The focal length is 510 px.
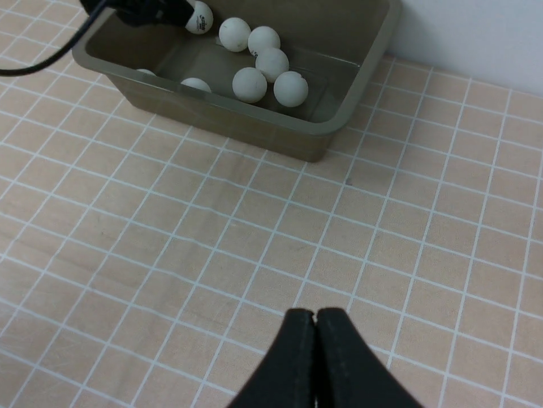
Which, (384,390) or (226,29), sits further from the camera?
(226,29)

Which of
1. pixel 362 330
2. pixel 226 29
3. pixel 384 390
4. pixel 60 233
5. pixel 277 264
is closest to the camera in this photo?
pixel 384 390

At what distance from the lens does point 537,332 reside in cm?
44.3

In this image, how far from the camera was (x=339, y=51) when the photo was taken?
2.105 ft

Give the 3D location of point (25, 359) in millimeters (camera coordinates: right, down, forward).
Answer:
(-215, 137, 463)

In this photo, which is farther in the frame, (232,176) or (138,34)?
(138,34)

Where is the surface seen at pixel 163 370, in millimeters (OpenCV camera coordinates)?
(-93, 144, 448)

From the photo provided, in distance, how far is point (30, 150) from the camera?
0.594 meters

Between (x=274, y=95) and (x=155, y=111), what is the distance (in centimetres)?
13.9

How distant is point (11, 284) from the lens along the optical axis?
0.504 metres

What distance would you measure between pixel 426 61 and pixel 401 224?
241mm

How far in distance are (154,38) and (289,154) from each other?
23.4cm

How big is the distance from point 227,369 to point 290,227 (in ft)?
0.497

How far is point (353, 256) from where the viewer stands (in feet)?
1.623

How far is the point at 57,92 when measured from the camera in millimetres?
643

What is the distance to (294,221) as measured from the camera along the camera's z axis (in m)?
0.521

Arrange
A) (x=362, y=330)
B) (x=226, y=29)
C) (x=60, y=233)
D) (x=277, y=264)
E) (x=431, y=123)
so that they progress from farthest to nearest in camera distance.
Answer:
(x=226, y=29) > (x=431, y=123) > (x=60, y=233) > (x=277, y=264) > (x=362, y=330)

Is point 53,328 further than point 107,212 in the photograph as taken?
No

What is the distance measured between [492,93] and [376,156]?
0.561ft

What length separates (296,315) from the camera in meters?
0.110

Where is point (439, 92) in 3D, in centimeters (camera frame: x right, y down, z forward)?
(20.0, -13.3, 60.7)

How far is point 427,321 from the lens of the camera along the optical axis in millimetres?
455

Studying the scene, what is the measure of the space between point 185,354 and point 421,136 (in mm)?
342
